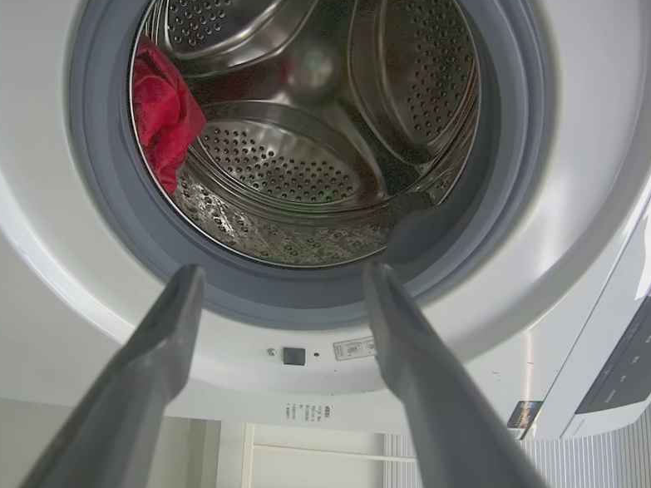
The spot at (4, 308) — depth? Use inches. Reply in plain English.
The spot at (4, 308) lies at roughly 14.7in from the camera.
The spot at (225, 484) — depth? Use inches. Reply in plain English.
The spot at (225, 484) lies at roughly 84.0in from the camera.
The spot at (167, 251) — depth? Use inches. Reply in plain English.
The spot at (167, 251) lies at roughly 14.2in from the camera.
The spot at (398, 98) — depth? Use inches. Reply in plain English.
The spot at (398, 98) lies at roughly 25.8in from the camera.
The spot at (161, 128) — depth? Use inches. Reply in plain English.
The spot at (161, 128) lies at roughly 16.4in from the camera.
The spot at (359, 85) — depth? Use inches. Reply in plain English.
The spot at (359, 85) lies at roughly 25.4in from the camera.
